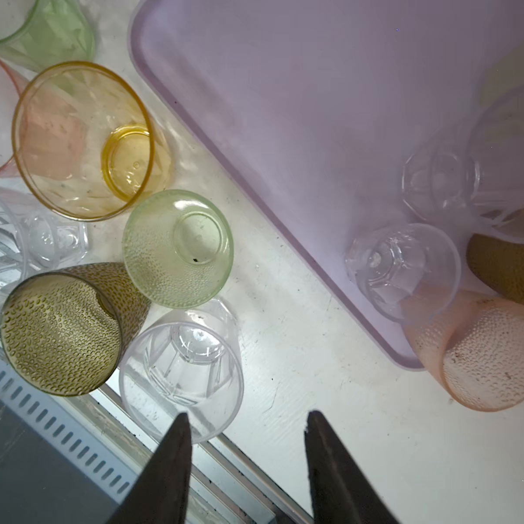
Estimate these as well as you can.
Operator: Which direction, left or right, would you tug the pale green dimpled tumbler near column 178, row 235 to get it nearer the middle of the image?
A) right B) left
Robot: A) right
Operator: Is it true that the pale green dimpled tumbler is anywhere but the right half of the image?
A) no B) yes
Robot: B) yes
